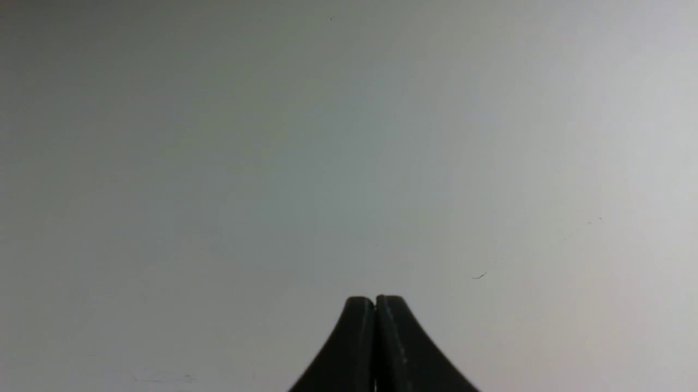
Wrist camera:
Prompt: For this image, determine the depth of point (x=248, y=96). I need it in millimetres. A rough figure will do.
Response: ~395 mm

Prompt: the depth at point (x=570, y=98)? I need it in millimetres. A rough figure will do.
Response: ~398 mm

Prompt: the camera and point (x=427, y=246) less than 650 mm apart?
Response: yes

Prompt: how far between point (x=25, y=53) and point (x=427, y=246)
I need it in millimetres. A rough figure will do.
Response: ~357 mm

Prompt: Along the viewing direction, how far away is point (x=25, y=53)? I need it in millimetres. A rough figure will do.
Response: ~399 mm

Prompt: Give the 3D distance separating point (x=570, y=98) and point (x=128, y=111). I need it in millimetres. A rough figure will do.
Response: ~352 mm

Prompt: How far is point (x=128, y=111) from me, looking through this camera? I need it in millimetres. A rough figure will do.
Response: ~391 mm

